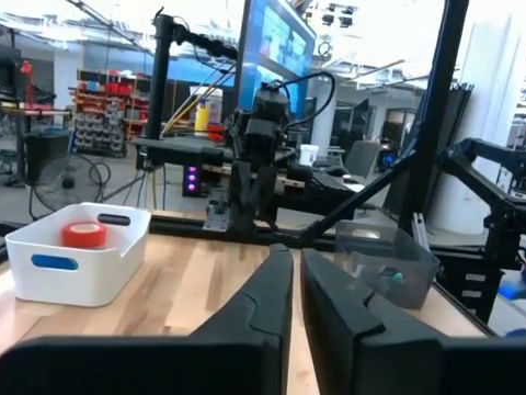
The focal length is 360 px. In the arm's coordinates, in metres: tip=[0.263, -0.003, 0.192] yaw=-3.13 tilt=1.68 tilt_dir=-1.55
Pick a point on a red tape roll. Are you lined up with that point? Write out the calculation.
Red tape roll: pixel (83, 235)
Going straight down, the gripper lands: below the picture
Gap right in the picture ~ -0.221 m
Gap up in the picture ~ 0.318 m
Picture right, in the arm's axes = (cos(yaw), sin(yaw)) = (cos(-3.13), sin(-3.13)) = (-1.000, -0.012)
Picture up, in the arm's axes = (-sin(yaw), cos(yaw)) = (0.012, -1.000)
Move = gap right * picture right + gap up * picture up = -0.221 * (-1.000, -0.012) + 0.318 * (0.012, -1.000) = (0.225, -0.315) m
Target = tip + move = (0.263, -0.003) + (0.225, -0.315) = (0.488, -0.318) m
Distance to move = sqrt(0.225**2 + (-0.315)**2) = 0.387 m
Lined up (within 0.02 m)? 0.387 >= 0.02, so no
